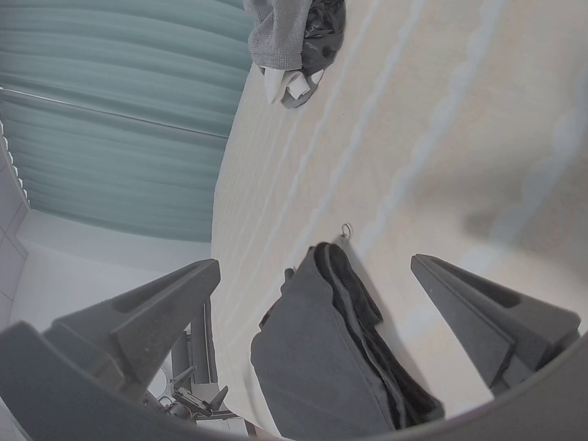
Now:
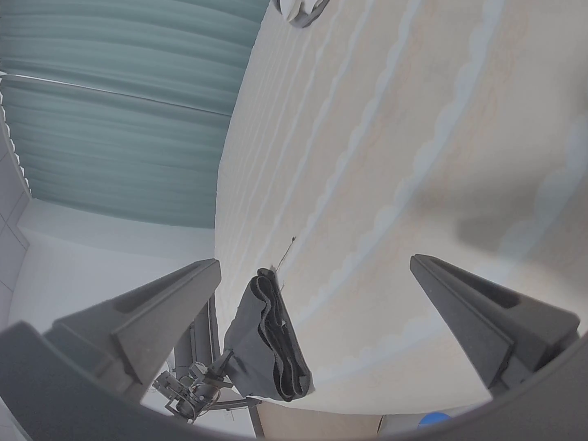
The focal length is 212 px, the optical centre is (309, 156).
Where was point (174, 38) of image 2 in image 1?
[167, 59]
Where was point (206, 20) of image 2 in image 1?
[199, 41]
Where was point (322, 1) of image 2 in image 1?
[309, 90]
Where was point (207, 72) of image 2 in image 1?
[200, 93]
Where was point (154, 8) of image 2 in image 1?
[147, 28]
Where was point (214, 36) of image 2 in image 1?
[208, 58]
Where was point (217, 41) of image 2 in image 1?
[211, 63]
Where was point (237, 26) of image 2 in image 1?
[232, 48]
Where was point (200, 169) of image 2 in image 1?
[193, 186]
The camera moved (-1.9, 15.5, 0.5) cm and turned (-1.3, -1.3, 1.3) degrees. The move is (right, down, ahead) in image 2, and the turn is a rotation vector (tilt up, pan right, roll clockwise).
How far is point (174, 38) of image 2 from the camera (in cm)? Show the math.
Same point in image 1: (167, 59)
Lens distortion: too large to triangulate
Depth ≈ 123.6 cm
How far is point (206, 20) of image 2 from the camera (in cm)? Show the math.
Same point in image 1: (199, 41)
Lens distortion: too large to triangulate
Depth ≈ 123.9 cm
